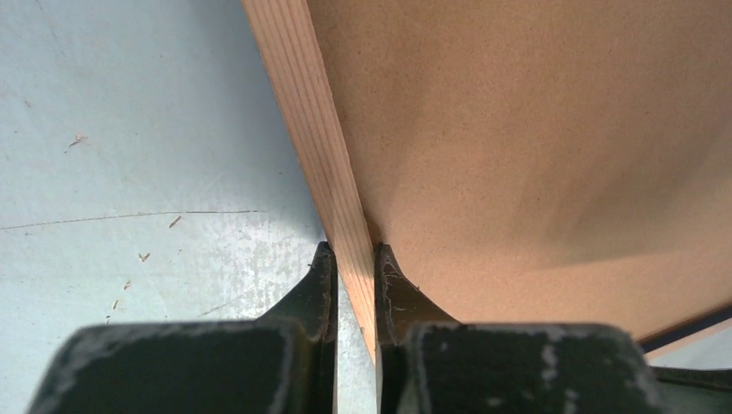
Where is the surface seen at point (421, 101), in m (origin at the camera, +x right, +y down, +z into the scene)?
(0.018, -0.037, 0.126)

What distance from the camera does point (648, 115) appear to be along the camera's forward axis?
15.9 cm

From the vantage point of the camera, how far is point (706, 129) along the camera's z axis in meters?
0.17

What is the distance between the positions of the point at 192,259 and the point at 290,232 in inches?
1.50

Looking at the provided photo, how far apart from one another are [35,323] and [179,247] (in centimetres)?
6.1

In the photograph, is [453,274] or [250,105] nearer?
[250,105]

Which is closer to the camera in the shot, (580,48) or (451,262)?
(580,48)

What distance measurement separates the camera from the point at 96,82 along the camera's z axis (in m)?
0.10

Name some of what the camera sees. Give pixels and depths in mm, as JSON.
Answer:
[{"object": "board", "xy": [518, 128], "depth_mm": 144}]

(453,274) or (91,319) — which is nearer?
(91,319)

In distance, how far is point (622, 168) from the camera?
0.566ft

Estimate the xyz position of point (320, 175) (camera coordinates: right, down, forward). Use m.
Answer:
(-0.015, -0.011, 0.121)

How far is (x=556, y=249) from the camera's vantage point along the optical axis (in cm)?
19.2

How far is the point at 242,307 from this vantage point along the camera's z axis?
161mm

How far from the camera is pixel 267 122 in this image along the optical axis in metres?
0.12

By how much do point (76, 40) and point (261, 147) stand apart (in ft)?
0.18

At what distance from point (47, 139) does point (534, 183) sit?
0.17m

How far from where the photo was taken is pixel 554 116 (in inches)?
5.71
